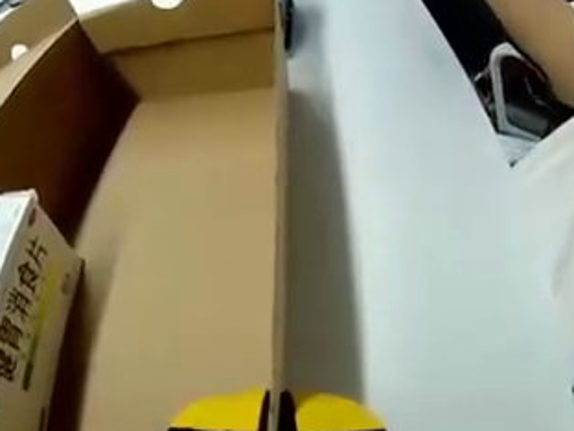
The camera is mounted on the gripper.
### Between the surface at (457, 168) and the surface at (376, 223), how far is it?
approx. 3.1 in

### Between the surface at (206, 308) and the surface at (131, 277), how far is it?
approx. 1.9 in

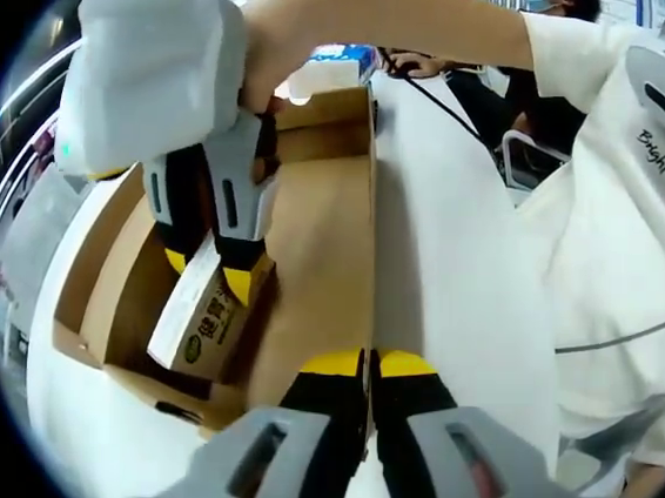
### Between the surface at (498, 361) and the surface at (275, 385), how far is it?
approx. 6.5 in

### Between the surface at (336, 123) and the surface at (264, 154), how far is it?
approx. 7.0 in

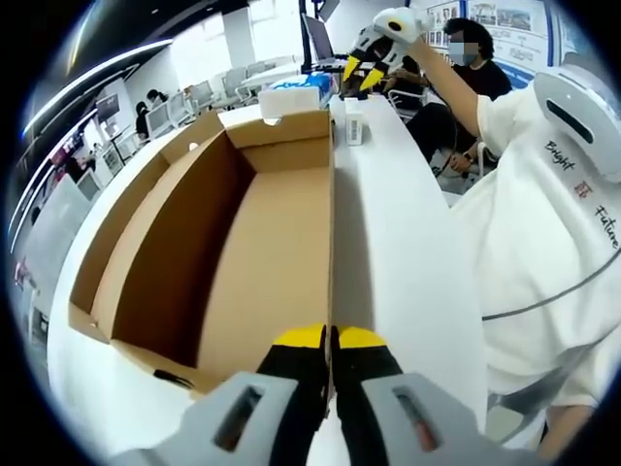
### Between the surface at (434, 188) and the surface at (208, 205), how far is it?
approx. 12.2 in

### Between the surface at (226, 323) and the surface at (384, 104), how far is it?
approx. 26.4 in

